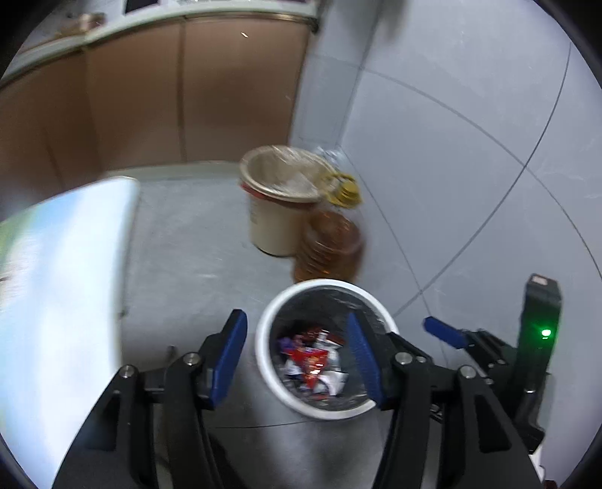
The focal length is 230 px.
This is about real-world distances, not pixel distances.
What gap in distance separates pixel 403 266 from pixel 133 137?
1082 mm

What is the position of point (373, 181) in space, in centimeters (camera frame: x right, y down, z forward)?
(19.4, -18.5, 55.5)

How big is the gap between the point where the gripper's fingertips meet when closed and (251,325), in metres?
0.515

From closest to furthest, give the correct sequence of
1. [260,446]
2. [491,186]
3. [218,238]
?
[491,186] < [260,446] < [218,238]

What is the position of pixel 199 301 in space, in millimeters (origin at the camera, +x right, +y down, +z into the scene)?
(-284, 139, 613)

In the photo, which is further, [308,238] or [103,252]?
[308,238]

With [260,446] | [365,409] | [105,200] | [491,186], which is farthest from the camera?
[260,446]

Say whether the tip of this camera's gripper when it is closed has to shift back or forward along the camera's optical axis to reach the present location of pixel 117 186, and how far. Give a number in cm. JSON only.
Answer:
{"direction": "forward", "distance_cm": 7.5}

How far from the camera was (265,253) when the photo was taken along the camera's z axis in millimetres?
763

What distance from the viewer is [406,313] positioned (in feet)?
1.424

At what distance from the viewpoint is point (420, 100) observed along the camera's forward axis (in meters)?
0.340

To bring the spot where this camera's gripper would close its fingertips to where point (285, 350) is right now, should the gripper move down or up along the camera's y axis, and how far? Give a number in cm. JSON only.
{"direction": "down", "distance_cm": 17.1}

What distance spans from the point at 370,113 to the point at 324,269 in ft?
1.481

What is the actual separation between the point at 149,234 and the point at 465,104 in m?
0.958

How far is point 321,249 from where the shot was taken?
55.1cm

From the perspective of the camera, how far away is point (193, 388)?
6.1cm

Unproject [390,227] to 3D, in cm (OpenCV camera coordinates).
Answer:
(21.1, -5.9, 49.7)

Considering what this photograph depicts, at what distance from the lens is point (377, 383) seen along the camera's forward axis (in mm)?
68

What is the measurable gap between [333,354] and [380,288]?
0.198m

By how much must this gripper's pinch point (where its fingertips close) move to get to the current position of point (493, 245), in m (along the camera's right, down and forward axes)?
(0.274, -0.047, 0.107)

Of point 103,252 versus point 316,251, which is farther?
point 316,251

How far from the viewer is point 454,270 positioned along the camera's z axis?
1.031ft

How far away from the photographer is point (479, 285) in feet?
0.856

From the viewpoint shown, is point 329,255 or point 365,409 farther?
point 329,255

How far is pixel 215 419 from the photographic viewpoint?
42.4cm

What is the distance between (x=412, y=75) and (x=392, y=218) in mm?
339

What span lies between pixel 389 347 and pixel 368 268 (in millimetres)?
530
